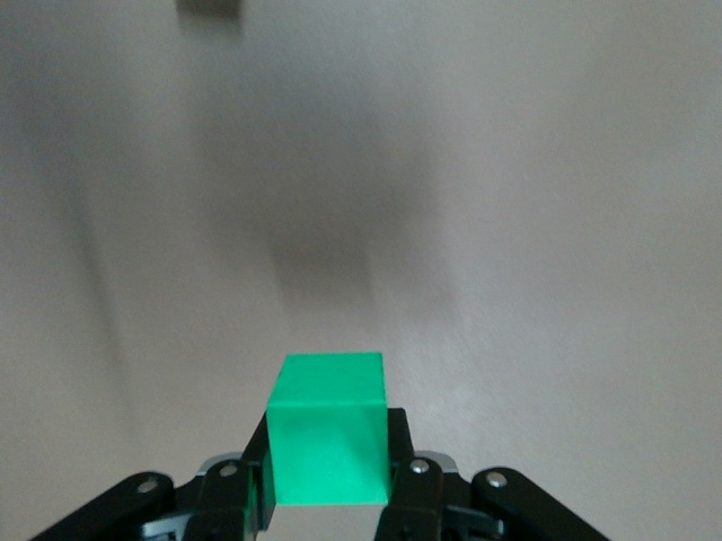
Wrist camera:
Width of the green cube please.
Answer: 3.4 cm.
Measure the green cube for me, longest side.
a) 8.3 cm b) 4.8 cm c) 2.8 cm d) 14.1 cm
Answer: b
